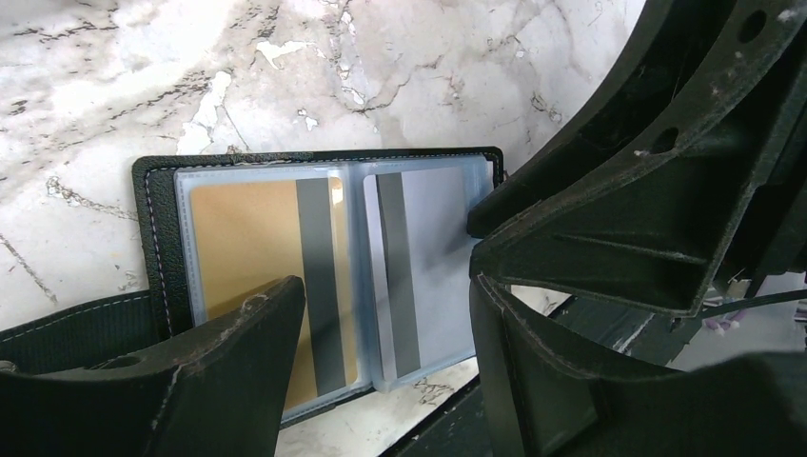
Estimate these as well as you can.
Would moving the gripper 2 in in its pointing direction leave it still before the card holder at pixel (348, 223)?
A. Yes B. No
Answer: B
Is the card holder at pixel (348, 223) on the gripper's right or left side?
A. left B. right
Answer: A
